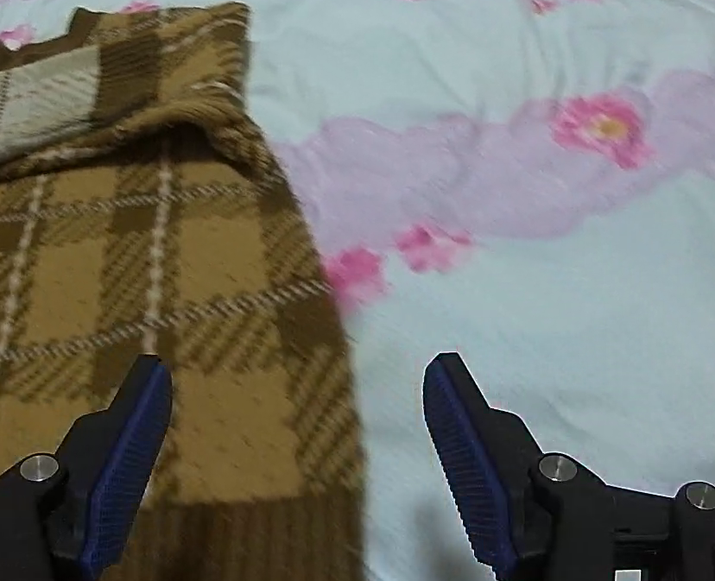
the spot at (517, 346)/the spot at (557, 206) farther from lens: The spot at (557, 206)
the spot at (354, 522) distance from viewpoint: 151 mm
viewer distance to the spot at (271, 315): 209 mm
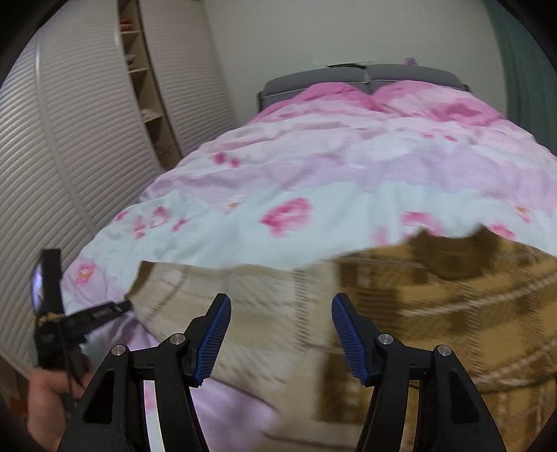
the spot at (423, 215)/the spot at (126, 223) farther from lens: The spot at (126, 223)
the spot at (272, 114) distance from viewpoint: 924 mm
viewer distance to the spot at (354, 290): 206 mm
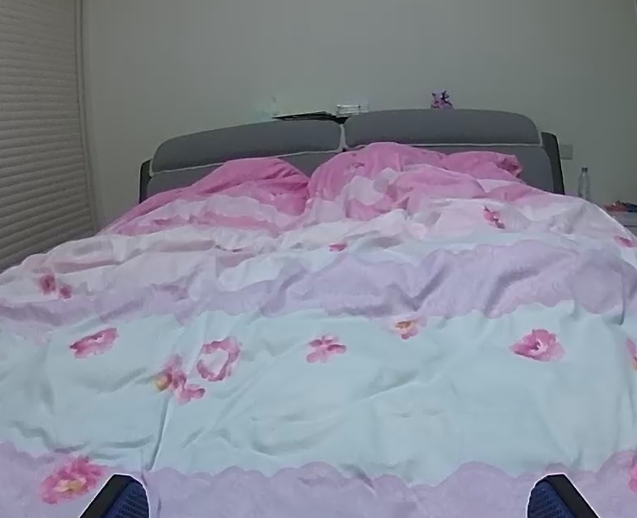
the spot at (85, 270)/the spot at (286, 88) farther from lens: The spot at (286, 88)
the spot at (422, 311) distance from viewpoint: 648 mm
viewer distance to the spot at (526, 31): 2130 mm
